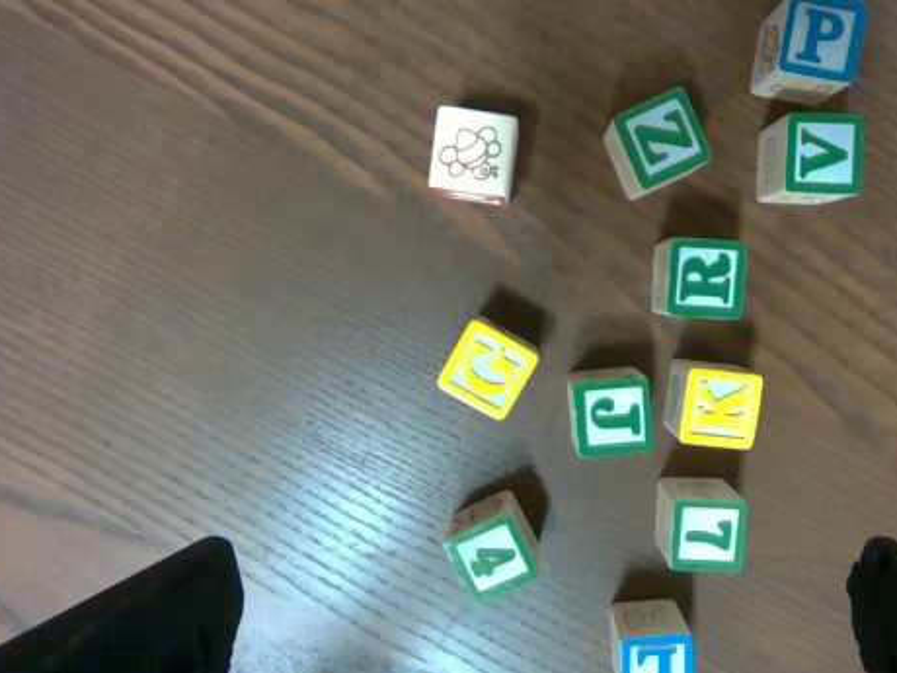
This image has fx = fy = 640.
I'm trying to aim at the pale picture cube seen at (478, 135) — tell me the sideways and up/down shift. I need it in cm. A rough figure will do.
left 2 centimetres, up 4 centimetres
Depth reading at the pale picture cube seen at (478, 135)? I need it in cm. A rough figure will do.
24 centimetres
Can you tell how far the yellow cube seen at (490, 363) is from the camera? I need it in cm. A rough figure will do.
25 centimetres
teleop check: sideways distance from claw to the yellow cube seen at (490, 363)? I need it in cm. A rough figure will do.
left 2 centimetres
